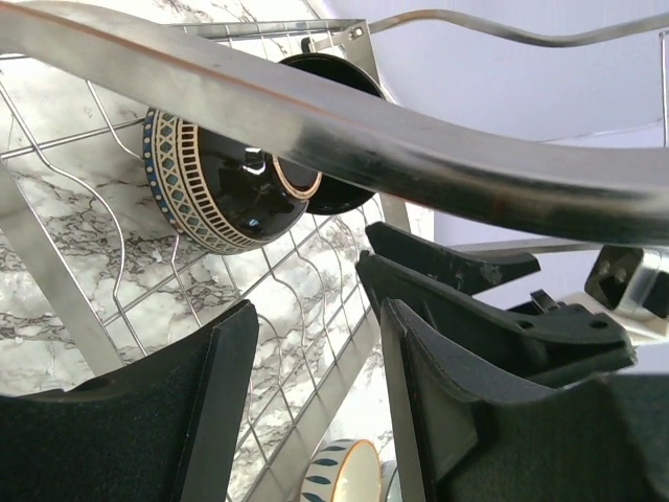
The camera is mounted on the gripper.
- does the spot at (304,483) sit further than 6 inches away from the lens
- Yes
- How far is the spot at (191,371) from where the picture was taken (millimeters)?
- Around 84 millimeters
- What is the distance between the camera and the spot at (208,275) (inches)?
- Around 12.3 inches
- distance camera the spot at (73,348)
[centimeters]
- Around 22.5 centimeters
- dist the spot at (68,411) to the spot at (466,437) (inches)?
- Around 1.9 inches
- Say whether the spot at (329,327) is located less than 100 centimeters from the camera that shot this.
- Yes
